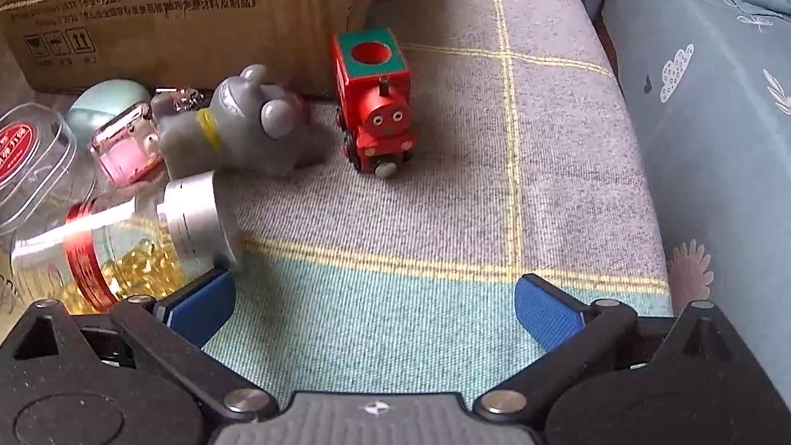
If the photo were rotated a quarter turn counterclockwise, would the box at (155, 3) end up nearer the top or bottom?
bottom
Which side edge of the image is the box at (155, 3) not close to, right or left?
right
